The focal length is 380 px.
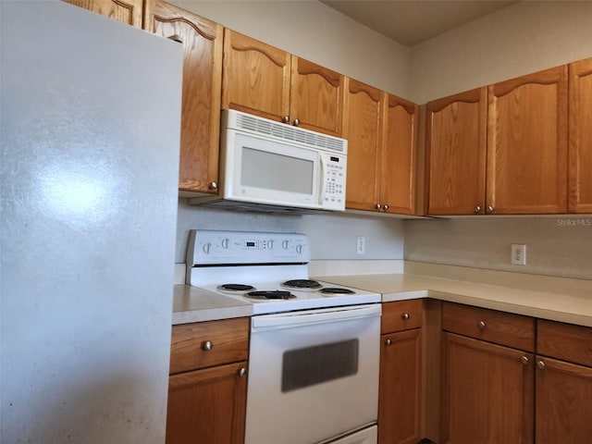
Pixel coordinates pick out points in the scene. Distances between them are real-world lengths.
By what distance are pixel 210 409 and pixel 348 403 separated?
65 centimetres

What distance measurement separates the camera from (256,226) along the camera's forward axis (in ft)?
6.83

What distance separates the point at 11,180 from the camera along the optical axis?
765mm

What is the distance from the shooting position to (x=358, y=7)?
7.74 ft

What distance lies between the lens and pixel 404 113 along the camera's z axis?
2330 mm

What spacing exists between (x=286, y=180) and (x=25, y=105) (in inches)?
43.6

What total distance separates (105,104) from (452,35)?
2449 millimetres

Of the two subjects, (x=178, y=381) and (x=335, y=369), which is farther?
(x=335, y=369)

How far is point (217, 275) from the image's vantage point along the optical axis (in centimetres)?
186

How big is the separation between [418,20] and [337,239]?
1520 mm

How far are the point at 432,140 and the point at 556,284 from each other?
3.40 feet

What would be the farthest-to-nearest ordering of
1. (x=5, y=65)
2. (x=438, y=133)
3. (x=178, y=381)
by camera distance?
(x=438, y=133) → (x=178, y=381) → (x=5, y=65)

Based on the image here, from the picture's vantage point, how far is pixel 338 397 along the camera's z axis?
1.62 meters

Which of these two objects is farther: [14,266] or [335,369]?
[335,369]

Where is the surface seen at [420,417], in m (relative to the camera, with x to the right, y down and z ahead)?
(0.65, 1.02, 1.97)

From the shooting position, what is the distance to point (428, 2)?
2270mm

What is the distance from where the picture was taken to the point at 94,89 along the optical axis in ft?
2.83

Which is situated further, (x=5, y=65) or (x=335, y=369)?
(x=335, y=369)

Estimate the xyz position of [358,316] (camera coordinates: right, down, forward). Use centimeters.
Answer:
(27, 42, 166)

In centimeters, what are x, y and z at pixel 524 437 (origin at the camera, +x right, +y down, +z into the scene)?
(96, 90, 158)

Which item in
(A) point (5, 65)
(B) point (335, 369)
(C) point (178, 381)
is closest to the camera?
(A) point (5, 65)

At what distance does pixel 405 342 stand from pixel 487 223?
953 mm

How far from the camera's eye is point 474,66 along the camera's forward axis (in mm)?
2426
